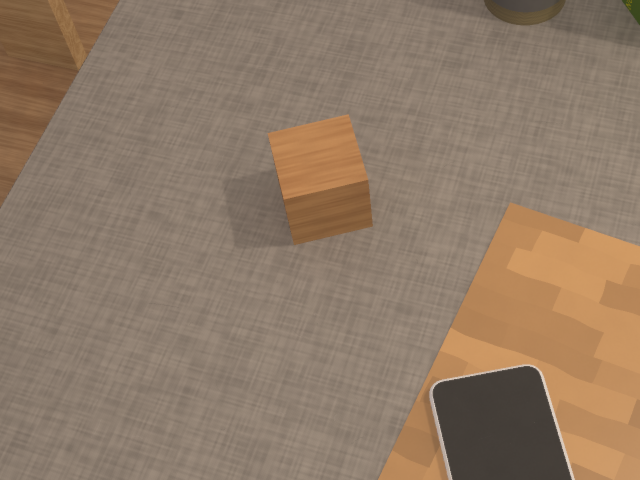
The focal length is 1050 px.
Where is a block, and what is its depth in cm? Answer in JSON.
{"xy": [321, 179], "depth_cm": 71.2}
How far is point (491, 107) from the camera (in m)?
0.805
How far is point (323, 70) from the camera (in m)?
0.841
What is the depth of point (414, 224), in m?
0.756
